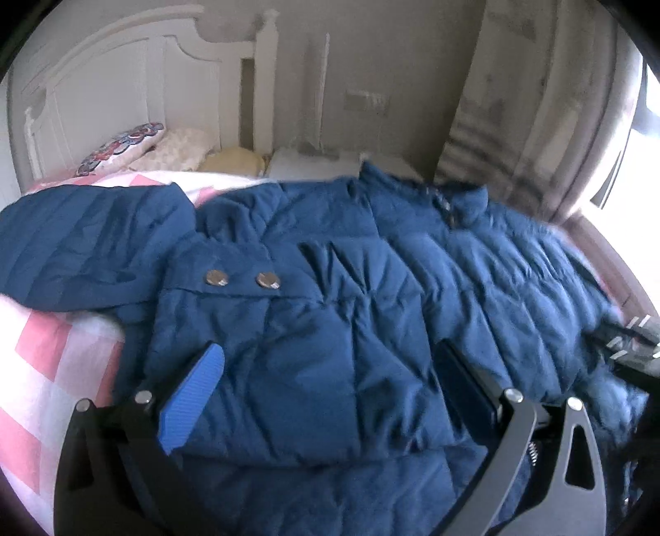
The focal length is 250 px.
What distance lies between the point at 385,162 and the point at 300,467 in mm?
953

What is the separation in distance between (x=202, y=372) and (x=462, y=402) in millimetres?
100

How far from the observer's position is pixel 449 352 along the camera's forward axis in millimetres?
91

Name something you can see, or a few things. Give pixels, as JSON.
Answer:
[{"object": "navy puffer jacket", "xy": [330, 297]}]

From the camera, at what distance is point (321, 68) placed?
26.85 inches

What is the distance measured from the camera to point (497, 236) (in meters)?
0.238

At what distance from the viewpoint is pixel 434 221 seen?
0.259 m

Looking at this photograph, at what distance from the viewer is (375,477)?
0.088 metres

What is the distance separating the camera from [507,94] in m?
0.483

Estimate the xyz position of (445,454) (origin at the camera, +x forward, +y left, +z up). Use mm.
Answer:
(98, -61, -96)

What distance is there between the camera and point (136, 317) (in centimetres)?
12.9

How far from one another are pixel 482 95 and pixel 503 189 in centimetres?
31.3

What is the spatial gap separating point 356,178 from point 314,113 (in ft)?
2.271

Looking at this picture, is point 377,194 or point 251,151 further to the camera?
point 251,151

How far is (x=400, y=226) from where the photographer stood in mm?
244

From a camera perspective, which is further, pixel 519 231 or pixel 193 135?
pixel 193 135

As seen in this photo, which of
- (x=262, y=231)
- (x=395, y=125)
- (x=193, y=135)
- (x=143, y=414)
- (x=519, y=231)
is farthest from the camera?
(x=395, y=125)

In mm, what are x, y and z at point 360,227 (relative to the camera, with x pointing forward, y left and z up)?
(233, -29, 42)
